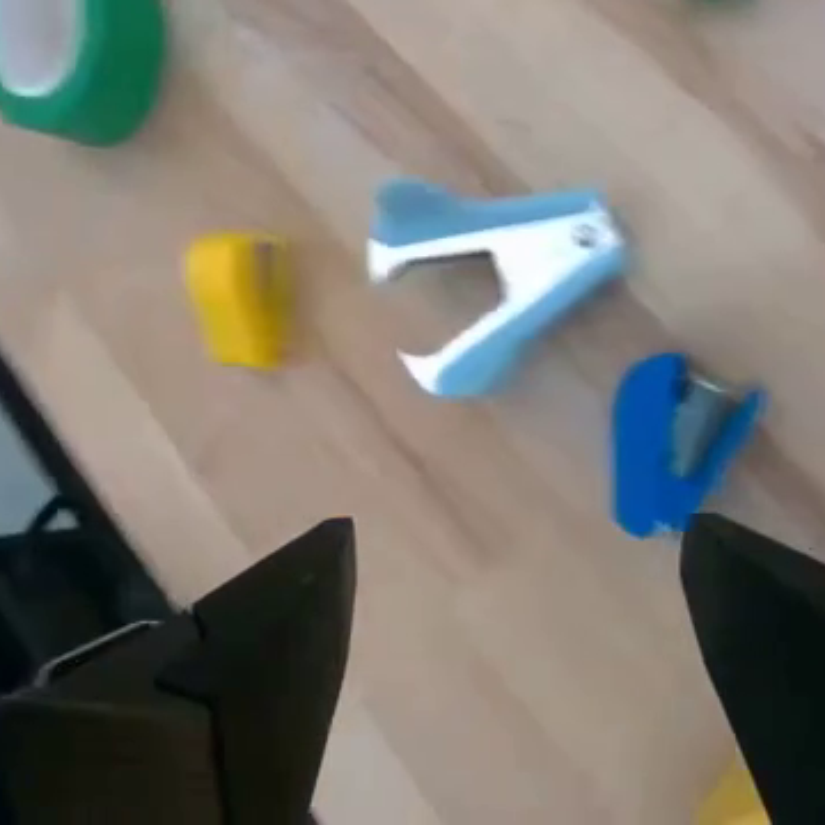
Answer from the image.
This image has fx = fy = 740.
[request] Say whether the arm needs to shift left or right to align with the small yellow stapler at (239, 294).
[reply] Left
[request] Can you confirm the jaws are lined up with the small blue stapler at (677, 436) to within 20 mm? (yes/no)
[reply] No
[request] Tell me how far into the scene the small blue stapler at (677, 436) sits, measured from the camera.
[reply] 155 mm
